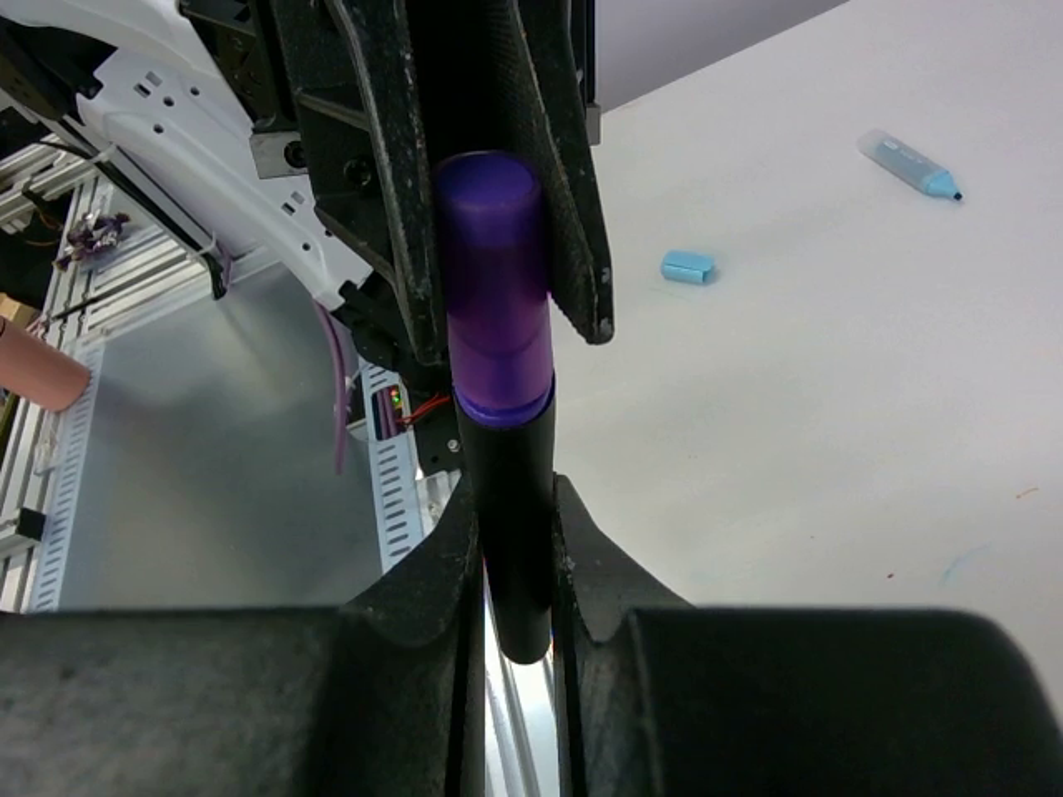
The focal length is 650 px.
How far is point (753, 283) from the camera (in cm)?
53.3
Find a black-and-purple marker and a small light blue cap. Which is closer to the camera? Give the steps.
Black-and-purple marker: pixel (489, 195), depth ≈ 7.7 cm
Small light blue cap: pixel (681, 266), depth ≈ 54.8 cm
Depths: 7.7 < 54.8
Answer: black-and-purple marker
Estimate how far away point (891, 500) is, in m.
0.418
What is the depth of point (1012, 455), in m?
0.406
